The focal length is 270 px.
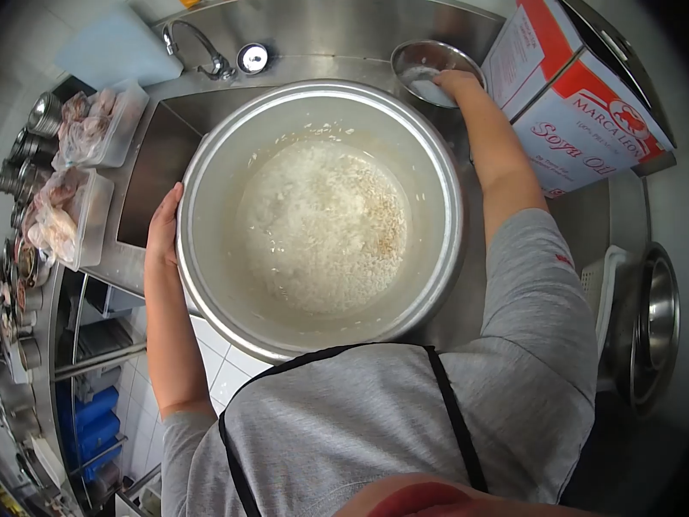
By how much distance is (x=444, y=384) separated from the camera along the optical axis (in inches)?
7.32

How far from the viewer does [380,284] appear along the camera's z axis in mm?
442

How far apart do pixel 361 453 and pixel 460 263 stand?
0.221m

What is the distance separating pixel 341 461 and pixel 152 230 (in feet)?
1.131

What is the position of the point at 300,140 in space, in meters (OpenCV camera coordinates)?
(-0.076, -0.212, 0.437)

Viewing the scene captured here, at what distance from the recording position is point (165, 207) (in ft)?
0.952

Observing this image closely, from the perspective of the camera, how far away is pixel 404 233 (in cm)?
44.7

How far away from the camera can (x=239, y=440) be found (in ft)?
0.554

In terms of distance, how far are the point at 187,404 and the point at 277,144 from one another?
0.427 m

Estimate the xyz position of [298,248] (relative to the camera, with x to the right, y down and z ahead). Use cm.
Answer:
(-7.8, -1.7, 44.3)

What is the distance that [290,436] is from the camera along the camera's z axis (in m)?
0.175

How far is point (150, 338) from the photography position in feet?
0.873

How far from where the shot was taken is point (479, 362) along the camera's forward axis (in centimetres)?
16.3

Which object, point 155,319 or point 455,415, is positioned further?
point 155,319

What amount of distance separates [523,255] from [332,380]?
200mm

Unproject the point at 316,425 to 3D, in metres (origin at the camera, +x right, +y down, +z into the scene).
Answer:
(-0.020, 0.130, 0.176)

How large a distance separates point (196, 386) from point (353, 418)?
219 mm

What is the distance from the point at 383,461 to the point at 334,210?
0.374m

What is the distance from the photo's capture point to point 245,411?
0.195m
